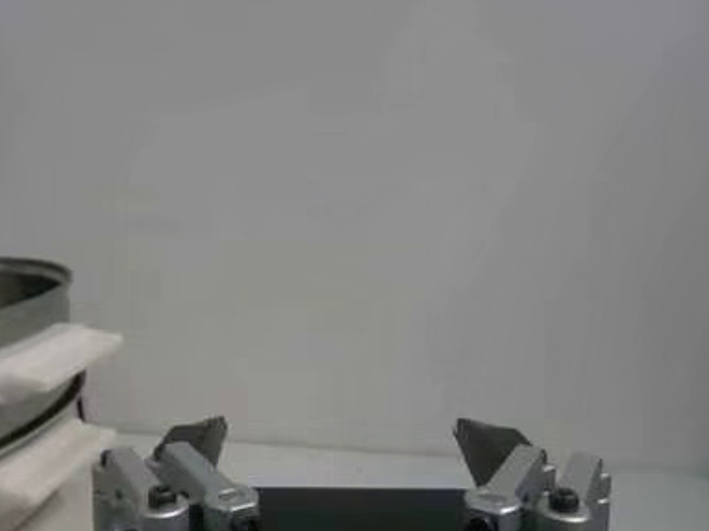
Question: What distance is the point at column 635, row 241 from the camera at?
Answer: 54.3 centimetres

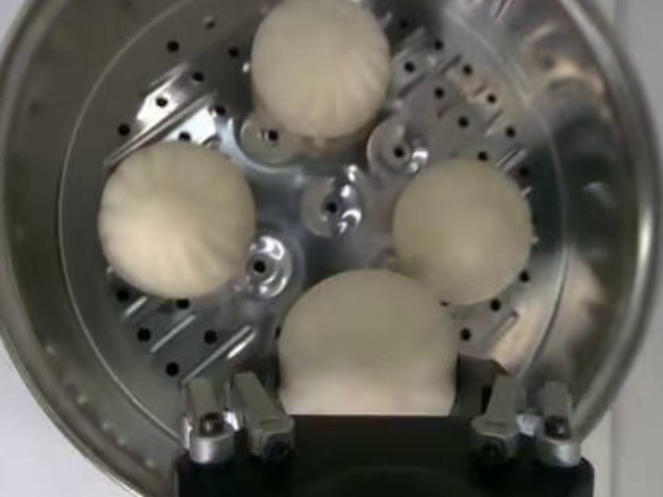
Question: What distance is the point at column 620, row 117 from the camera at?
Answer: 25.1 centimetres

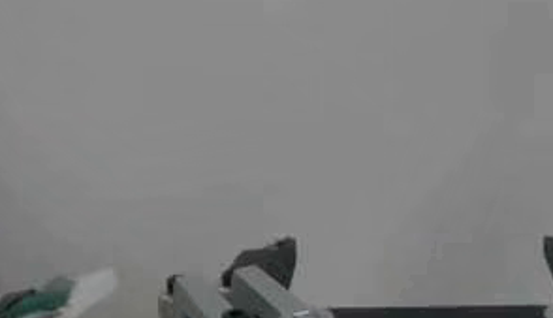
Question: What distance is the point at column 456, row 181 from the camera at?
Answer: 69.6 centimetres

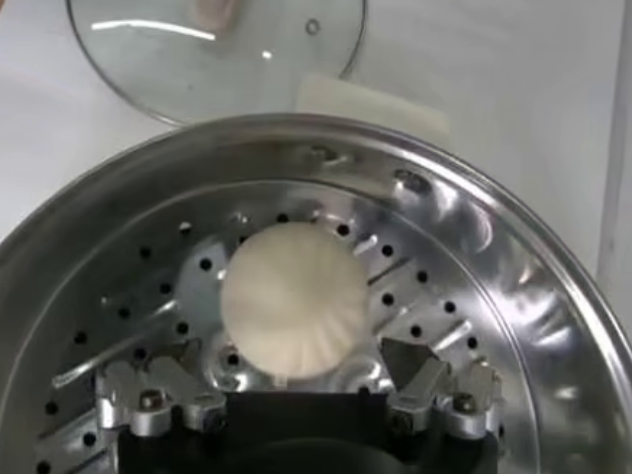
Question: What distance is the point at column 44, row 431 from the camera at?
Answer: 22.0 centimetres

